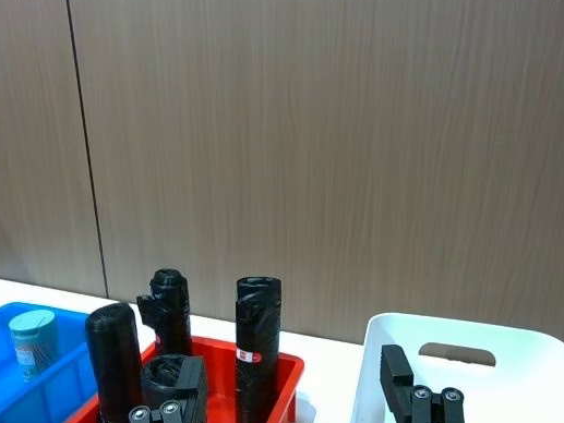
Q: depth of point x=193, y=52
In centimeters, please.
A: 57.8 cm
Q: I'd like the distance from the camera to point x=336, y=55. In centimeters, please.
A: 52.2 cm
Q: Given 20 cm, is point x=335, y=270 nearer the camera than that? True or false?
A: false
